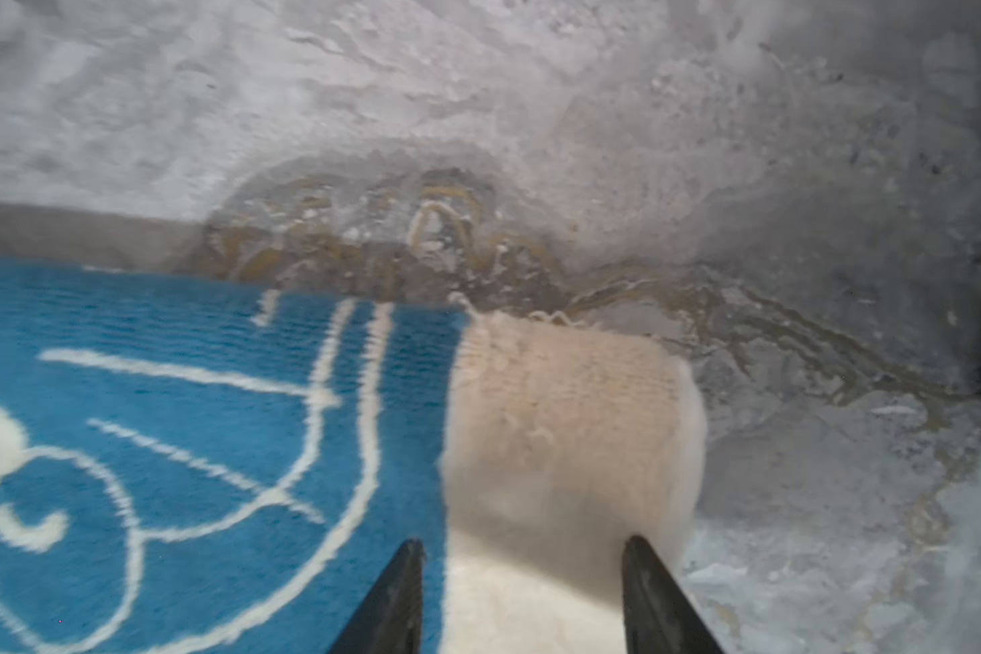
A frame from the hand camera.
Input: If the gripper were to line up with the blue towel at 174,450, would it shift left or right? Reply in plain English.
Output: With the gripper as reference, the blue towel at 174,450 sits to the left.
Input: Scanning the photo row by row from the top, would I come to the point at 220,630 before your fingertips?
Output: No.
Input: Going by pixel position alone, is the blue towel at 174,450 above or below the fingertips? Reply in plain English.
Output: In the picture, the blue towel at 174,450 is above the fingertips.
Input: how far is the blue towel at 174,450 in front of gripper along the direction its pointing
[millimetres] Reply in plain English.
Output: Along where the gripper points, the separation between its tips and the blue towel at 174,450 is 25 mm.
